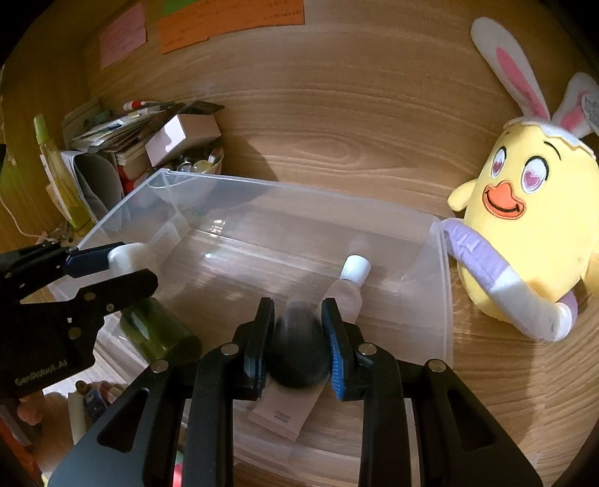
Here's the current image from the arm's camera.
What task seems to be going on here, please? Handling items in a clear plastic bin
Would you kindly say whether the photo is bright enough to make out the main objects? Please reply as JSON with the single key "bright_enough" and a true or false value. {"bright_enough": true}
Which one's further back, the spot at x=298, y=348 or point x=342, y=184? Point x=342, y=184
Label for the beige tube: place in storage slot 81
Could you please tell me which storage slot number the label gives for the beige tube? Slot 81
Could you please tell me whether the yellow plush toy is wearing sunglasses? No, the yellow plush toy is not wearing sunglasses.
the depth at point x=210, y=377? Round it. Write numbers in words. Six centimetres
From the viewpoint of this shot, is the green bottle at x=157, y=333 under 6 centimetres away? No
